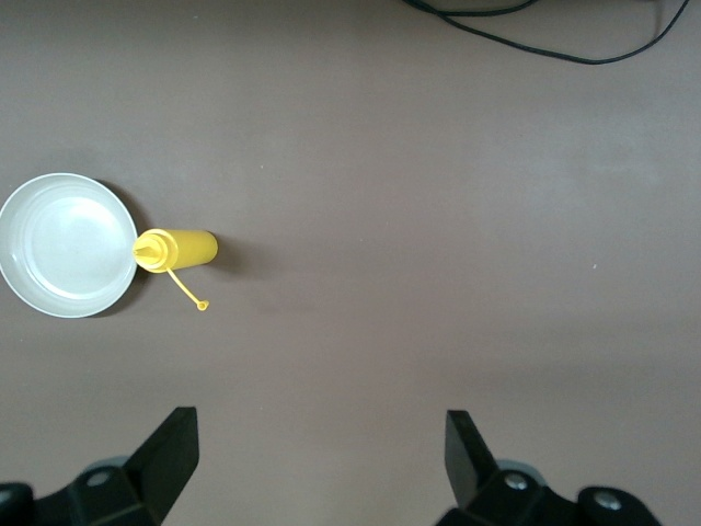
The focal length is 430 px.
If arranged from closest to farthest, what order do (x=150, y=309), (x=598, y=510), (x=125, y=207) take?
1. (x=598, y=510)
2. (x=125, y=207)
3. (x=150, y=309)

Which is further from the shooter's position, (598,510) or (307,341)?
(307,341)

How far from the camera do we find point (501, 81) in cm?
56.7

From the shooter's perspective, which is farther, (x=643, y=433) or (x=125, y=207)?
(x=643, y=433)

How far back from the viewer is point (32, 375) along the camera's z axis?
61.6 cm

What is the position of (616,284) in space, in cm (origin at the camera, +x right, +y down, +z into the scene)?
(36.7, 2.7, 58.7)

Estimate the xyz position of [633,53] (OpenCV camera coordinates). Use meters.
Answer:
(0.374, -0.282, 0.559)

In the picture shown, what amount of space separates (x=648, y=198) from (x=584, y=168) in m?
0.099

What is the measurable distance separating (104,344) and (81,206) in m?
0.199

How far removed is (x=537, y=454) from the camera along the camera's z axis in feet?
2.000

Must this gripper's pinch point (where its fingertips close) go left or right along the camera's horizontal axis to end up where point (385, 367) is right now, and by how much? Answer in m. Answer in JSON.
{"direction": "right", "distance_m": 0.056}

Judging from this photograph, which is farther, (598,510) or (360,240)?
(360,240)

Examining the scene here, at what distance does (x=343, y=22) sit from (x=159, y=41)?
0.251 meters

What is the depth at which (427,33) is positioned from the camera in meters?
0.563

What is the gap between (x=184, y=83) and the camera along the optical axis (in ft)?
1.883

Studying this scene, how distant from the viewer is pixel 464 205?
0.582m

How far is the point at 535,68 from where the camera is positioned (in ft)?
1.852

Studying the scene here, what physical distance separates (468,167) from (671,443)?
0.494m

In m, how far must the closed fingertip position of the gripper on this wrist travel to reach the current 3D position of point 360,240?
0.435

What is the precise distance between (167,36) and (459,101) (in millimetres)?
406

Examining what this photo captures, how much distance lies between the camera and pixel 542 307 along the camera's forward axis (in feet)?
1.941

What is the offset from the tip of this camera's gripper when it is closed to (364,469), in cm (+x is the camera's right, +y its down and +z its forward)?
(2.7, 24.0, 45.4)

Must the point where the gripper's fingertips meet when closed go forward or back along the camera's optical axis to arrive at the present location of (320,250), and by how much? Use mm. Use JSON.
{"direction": "forward", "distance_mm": 426}

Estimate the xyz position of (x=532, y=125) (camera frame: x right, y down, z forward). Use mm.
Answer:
(243, -189, 571)

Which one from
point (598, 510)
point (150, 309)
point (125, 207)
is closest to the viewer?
point (598, 510)

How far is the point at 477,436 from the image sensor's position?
0.128 m

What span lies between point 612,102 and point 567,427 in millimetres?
457
